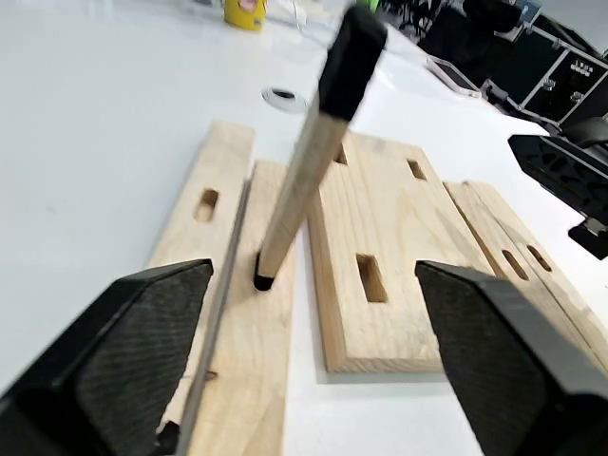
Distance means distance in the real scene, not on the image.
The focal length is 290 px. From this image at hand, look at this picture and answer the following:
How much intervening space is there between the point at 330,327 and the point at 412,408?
2.38 inches

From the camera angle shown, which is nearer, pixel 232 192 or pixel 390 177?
pixel 232 192

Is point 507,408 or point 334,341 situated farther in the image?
point 334,341

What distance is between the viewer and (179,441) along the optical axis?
0.338 ft

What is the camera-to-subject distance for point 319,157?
0.096 m

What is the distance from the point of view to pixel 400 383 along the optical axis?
160mm

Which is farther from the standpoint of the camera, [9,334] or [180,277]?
[9,334]

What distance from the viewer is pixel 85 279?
147 mm

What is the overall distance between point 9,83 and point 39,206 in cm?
15.5

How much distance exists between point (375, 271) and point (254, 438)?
0.112 m

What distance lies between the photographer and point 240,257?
16.0 centimetres

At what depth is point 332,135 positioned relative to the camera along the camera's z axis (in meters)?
0.091

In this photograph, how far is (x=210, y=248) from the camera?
0.160 metres

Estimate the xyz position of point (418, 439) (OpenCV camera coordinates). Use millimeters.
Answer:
(54, 95, 144)

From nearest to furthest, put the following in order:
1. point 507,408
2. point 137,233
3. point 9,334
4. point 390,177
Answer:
point 507,408, point 9,334, point 137,233, point 390,177

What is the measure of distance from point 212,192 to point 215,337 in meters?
0.099

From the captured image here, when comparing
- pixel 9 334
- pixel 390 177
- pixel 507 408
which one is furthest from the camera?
pixel 390 177

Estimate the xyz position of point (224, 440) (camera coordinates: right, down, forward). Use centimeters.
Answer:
(-3.2, 7.1, 10.7)

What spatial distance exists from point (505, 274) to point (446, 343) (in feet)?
0.624

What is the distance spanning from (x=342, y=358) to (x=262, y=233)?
0.280 feet

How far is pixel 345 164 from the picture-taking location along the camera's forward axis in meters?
0.253

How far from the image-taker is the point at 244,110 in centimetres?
30.8

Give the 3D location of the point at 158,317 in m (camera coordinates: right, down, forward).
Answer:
(-0.035, 0.016, 0.066)
